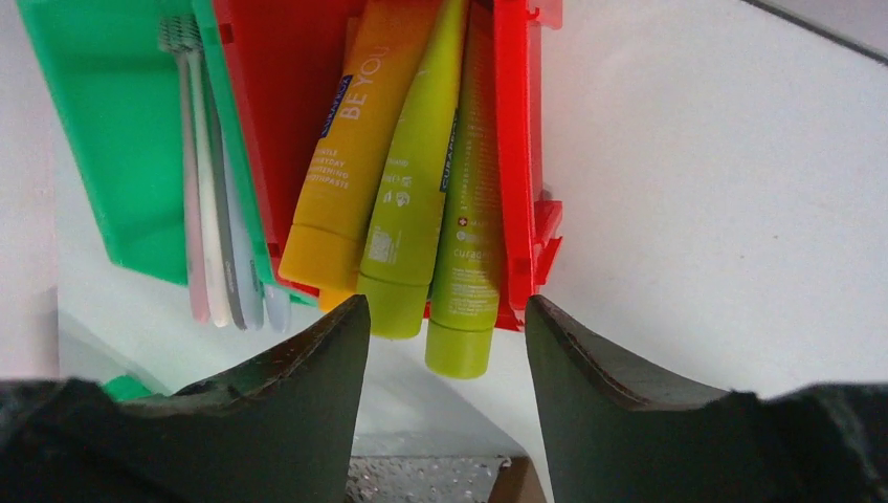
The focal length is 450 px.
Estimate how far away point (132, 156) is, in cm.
25.6
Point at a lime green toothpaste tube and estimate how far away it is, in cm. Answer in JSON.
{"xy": [408, 209], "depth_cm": 16.8}
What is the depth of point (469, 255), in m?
0.180
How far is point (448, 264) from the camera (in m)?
0.182
